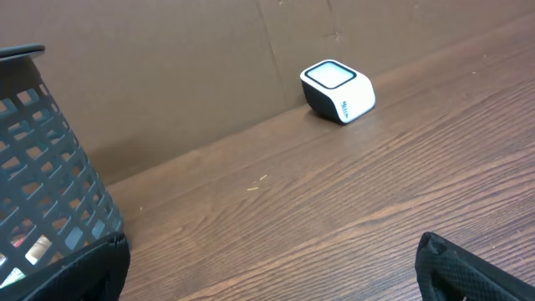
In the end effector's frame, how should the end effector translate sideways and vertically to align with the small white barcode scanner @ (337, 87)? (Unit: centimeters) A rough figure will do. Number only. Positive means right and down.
12, 4
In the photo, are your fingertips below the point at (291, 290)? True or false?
false
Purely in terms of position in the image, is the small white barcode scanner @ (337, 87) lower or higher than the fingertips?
higher
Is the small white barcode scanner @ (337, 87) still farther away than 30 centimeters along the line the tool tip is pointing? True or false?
true
